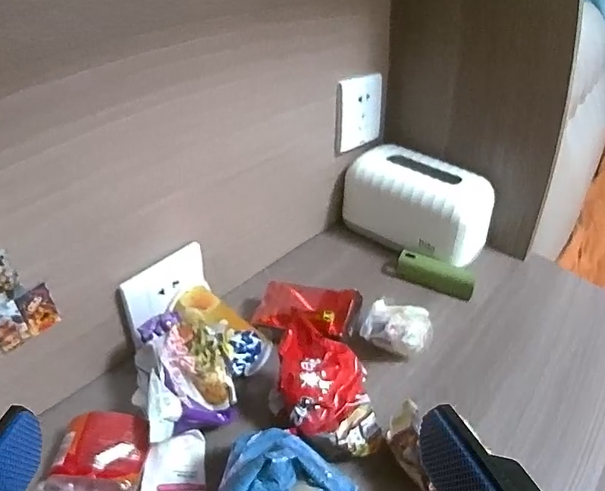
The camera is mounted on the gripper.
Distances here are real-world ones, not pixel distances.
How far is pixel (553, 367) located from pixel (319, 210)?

313 millimeters

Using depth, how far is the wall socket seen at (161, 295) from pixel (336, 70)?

292 millimeters

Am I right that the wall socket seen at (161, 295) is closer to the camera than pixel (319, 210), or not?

Yep

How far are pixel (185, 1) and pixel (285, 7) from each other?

110 millimeters

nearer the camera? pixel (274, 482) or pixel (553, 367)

Pixel (274, 482)

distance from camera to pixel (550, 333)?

440 millimeters

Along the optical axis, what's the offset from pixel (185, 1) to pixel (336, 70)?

171 millimeters

